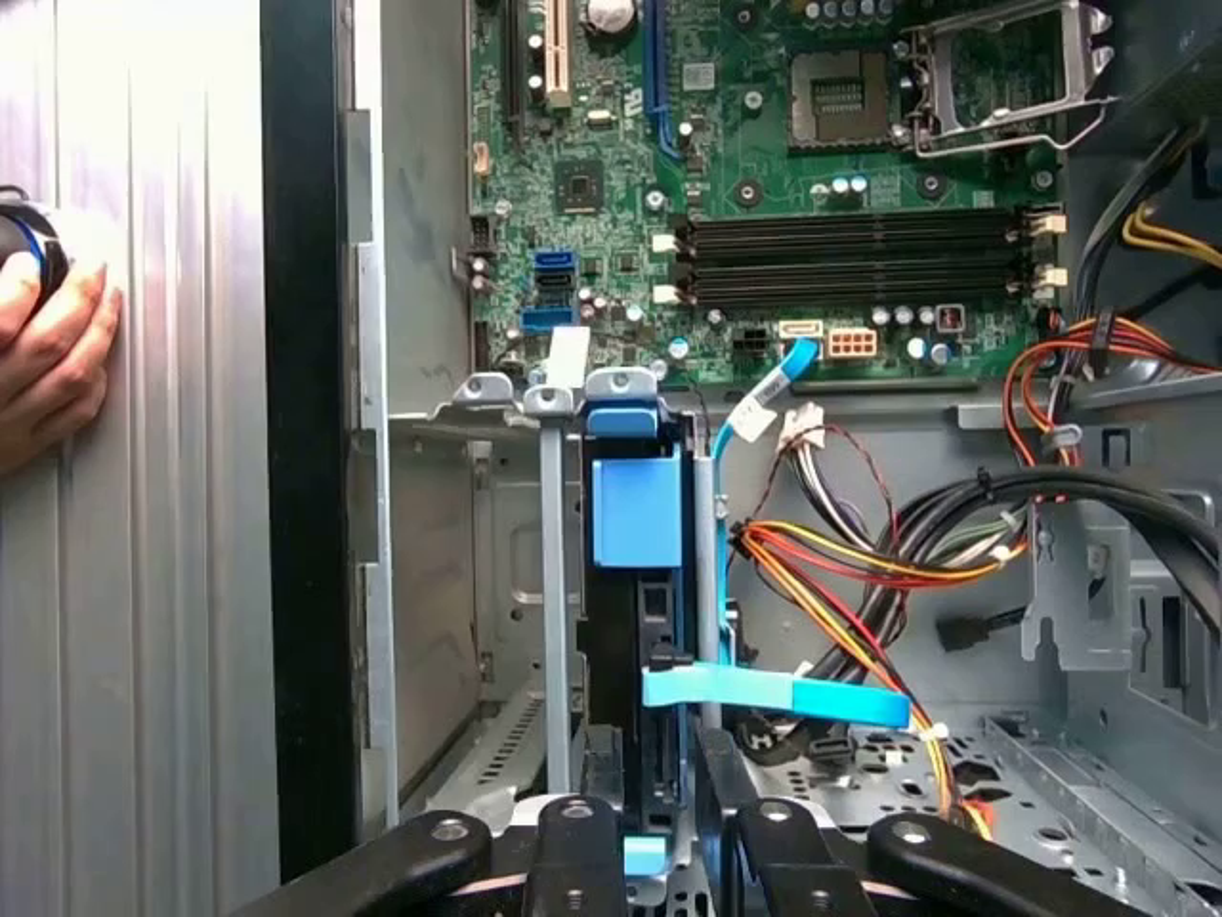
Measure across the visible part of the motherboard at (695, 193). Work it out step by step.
True size ~ 24.4 cm
Endpoints: (472, 193), (1056, 193)
Apparent size = 1056 - 472 = 584 px
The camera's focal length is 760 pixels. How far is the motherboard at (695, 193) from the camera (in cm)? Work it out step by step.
Distance from the camera = focal length * true size / apparent size = 760 * 24.4 / 584 = 31.8 cm
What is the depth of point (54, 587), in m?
0.372
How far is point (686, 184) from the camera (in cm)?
32.1
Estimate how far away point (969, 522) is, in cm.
31.2
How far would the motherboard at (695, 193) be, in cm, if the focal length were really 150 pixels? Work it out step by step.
Distance from the camera = focal length * true size / apparent size = 150 * 24.4 / 584 = 6.3 cm
